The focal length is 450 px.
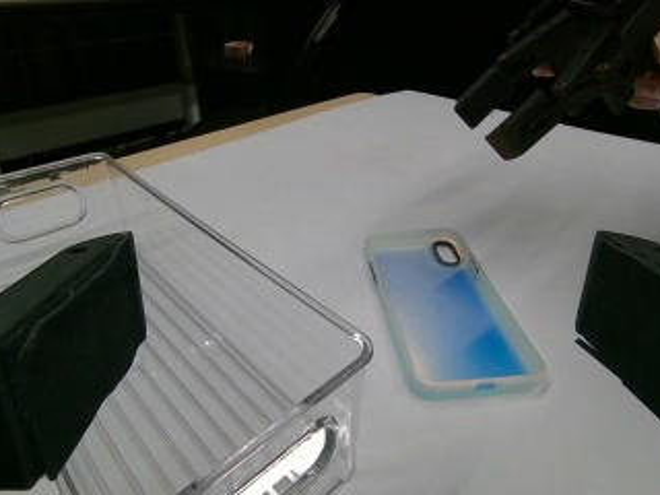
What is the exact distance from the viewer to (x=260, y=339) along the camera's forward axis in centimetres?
23.6

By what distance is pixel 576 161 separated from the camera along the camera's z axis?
1.622 ft

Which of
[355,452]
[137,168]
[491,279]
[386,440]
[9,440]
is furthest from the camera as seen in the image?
[137,168]

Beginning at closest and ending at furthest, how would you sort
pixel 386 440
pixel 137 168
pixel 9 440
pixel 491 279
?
pixel 9 440, pixel 386 440, pixel 491 279, pixel 137 168

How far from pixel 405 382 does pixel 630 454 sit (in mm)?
107

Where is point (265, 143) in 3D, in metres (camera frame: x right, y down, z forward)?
(-0.077, -0.124, 0.532)

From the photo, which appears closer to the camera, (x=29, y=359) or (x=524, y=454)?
(x=29, y=359)

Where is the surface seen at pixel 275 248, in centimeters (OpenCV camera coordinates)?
(-4.2, 0.1, 34.4)

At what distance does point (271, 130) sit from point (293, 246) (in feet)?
0.895

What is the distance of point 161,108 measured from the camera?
179.9 cm

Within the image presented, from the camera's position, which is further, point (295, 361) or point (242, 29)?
point (242, 29)

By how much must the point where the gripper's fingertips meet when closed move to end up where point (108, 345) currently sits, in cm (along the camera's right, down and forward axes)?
(-5.1, 1.6, -3.0)

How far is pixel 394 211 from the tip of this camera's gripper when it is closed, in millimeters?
291

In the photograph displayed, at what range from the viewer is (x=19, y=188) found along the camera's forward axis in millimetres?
281

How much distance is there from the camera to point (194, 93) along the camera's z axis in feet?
5.926

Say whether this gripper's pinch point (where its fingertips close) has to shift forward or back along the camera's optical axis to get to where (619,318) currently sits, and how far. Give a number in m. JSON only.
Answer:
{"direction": "back", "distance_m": 0.029}

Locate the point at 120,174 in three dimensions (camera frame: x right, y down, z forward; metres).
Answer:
(-0.137, -0.048, 0.292)

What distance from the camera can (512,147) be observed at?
0.268 meters

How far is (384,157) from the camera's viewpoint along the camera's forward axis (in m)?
0.499

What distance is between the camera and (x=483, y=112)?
1.050ft

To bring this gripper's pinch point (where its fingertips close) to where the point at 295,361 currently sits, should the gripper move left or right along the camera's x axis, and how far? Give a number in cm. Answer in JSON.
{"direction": "left", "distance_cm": 2.6}

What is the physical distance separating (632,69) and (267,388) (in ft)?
0.873

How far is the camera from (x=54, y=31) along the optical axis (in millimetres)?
1607

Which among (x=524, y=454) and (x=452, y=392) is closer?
(x=524, y=454)

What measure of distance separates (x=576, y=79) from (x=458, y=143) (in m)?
0.295

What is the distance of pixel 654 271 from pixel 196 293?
25.1 centimetres

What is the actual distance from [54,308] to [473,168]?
0.463 m
